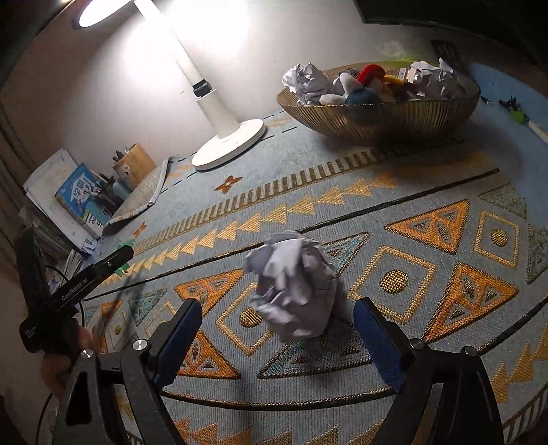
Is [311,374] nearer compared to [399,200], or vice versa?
[311,374]

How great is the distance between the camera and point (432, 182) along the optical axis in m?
0.146

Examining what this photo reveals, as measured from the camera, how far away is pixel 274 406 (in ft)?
0.326

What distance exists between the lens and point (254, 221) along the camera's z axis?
20.8cm

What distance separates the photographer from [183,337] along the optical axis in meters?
0.078

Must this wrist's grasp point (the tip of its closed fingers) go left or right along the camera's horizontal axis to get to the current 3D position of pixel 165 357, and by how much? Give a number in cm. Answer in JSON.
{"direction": "left", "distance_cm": 4.1}

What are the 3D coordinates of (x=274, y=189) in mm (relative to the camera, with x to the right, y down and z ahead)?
(-2, -58, 228)

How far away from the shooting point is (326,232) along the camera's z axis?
0.163 metres

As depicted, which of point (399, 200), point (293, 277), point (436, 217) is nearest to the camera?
point (293, 277)

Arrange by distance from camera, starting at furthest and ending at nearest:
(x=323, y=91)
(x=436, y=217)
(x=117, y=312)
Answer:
(x=117, y=312) → (x=323, y=91) → (x=436, y=217)

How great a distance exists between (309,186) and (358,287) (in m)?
0.119

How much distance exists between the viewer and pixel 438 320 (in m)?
0.090

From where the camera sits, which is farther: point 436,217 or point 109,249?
point 109,249

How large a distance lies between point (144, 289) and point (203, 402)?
163mm

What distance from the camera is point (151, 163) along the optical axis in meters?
0.445

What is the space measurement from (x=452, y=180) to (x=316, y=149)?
166mm

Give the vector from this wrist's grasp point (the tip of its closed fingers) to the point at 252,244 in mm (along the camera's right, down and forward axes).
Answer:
(-22, -35, 58)

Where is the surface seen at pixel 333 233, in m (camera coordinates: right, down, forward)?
(0.045, -0.007, 0.160)

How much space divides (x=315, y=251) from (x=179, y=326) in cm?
7.2

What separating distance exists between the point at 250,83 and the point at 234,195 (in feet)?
1.002

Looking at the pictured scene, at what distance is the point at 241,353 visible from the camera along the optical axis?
130 mm

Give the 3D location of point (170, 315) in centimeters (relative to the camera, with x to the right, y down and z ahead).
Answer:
(-10.2, 7.1, 17.7)

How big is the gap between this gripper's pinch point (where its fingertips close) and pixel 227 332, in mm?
51

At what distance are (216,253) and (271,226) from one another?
6.1 centimetres

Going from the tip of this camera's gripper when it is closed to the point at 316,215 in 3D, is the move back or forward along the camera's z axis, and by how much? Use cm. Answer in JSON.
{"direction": "forward", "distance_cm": 4.9}

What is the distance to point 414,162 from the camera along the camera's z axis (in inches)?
6.65
